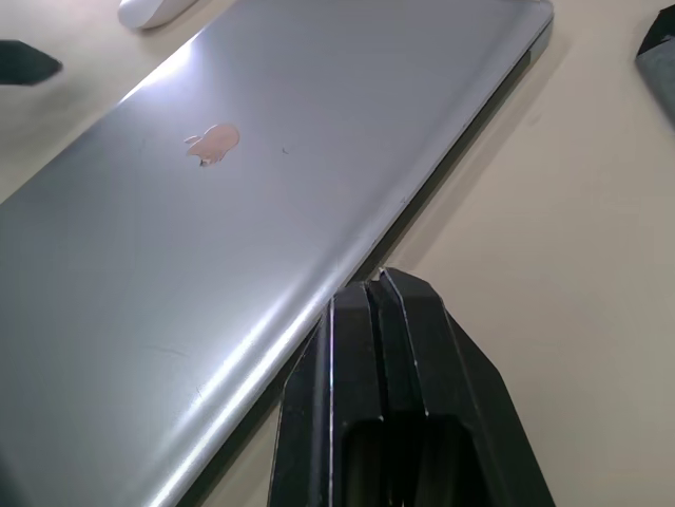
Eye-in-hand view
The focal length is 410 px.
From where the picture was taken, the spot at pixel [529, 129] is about 18.2cm away.
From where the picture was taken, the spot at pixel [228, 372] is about 13.7cm away.
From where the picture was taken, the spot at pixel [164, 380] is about 14.2cm away.
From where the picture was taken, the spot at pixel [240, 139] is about 20.4cm away.
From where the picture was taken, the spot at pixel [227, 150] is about 20.2cm away.
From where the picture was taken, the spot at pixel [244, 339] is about 14.3cm away.
